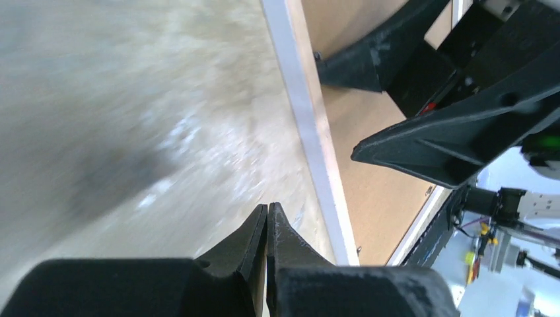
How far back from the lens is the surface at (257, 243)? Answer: 9.2 cm
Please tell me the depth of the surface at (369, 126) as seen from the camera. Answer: 29.9 cm
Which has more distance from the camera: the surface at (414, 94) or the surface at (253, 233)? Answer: the surface at (414, 94)
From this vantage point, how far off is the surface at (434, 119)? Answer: 15.0 cm
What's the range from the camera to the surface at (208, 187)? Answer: 18.1 cm
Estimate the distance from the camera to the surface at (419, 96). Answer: 21.5 cm
